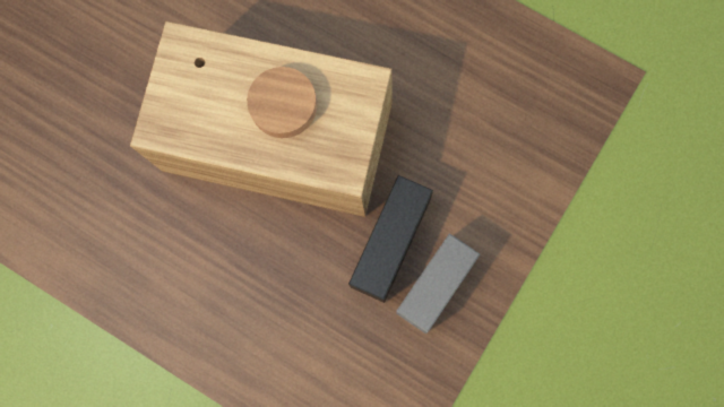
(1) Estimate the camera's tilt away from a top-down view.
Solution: 10 deg
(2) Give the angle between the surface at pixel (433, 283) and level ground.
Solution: 0 deg
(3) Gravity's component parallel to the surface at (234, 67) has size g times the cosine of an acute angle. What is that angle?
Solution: 90 deg
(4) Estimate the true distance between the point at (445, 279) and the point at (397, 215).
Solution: 0.05m
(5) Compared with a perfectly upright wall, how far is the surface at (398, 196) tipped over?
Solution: 90 deg
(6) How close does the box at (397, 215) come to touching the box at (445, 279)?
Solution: 0.01m
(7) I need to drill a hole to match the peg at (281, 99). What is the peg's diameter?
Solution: 0.04m
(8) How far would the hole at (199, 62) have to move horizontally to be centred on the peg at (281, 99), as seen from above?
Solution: 0.05m
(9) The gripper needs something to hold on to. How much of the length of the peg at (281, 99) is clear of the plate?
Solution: 0.01m
